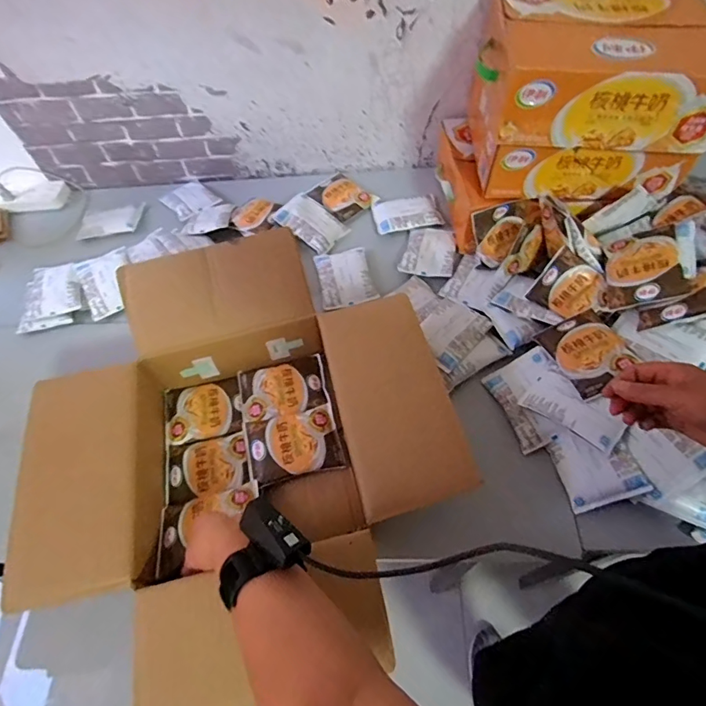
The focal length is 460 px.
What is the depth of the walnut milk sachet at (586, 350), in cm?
66.0
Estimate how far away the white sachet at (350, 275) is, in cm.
85.4
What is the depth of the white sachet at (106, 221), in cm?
100.0
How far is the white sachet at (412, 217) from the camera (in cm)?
94.0
